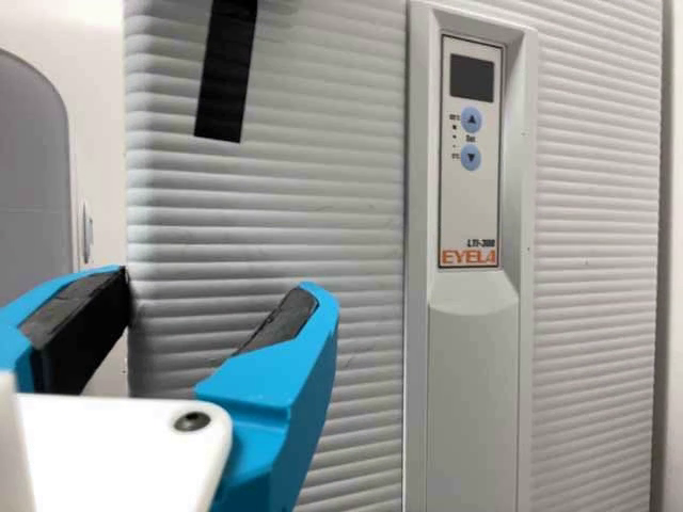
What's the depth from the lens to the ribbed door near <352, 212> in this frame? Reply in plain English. The distance between the camera and the ribbed door near <352, 212> comes out to 197 mm.
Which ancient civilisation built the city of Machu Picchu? The Inca
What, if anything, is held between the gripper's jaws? The gripper's jaws are open and hold nothing.
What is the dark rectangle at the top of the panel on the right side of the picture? A small display screen
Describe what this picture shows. An open blue gripper with dark pads is in front of a pale ribbed appliance front that has a control panel with a small dark display and two blue buttons.
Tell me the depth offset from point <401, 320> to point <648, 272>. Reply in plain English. With point <401, 320> set to zero depth, point <648, 272> sits at 46 mm.
